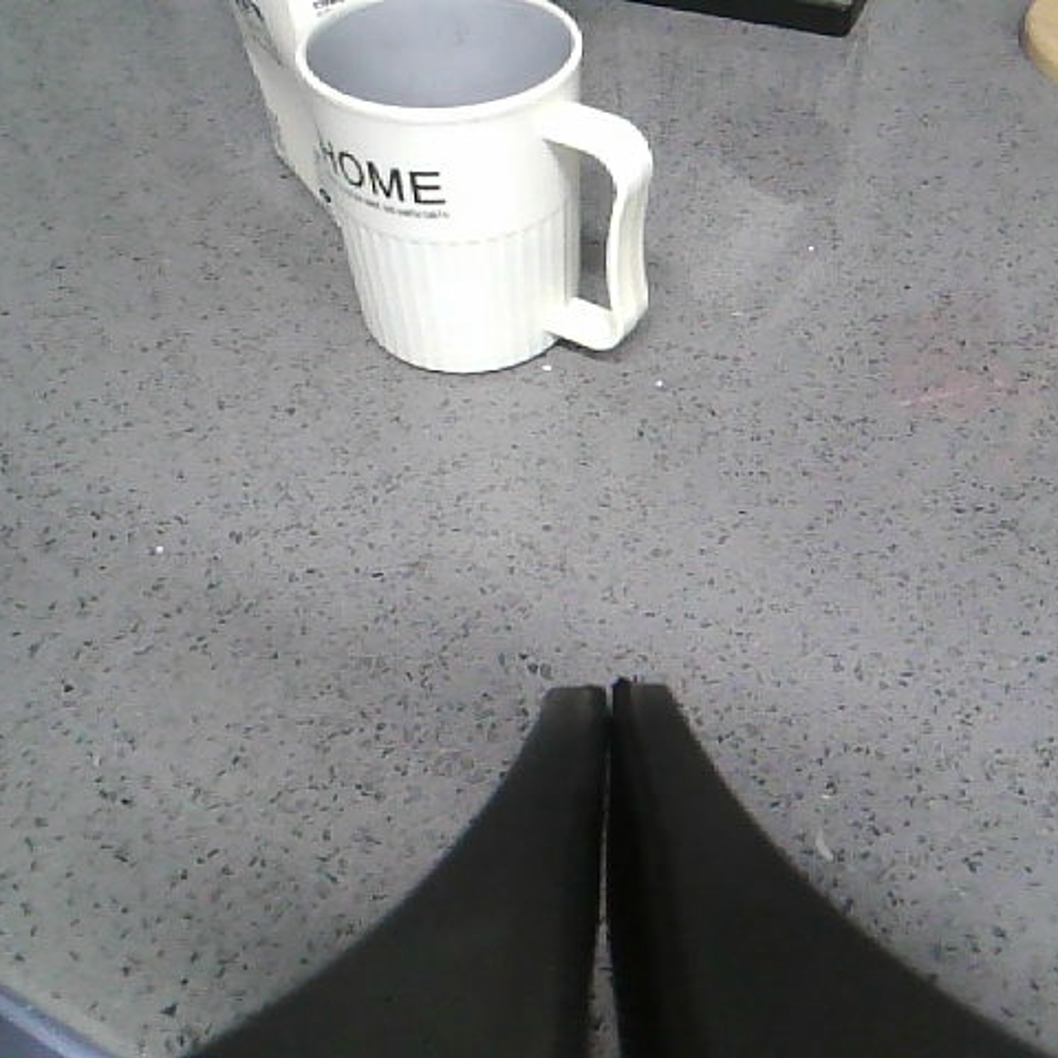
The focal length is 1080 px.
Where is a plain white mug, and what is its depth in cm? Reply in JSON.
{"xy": [452, 126], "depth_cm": 29.3}
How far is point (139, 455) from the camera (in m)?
0.342
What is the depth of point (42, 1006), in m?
0.240
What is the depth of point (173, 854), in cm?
26.0
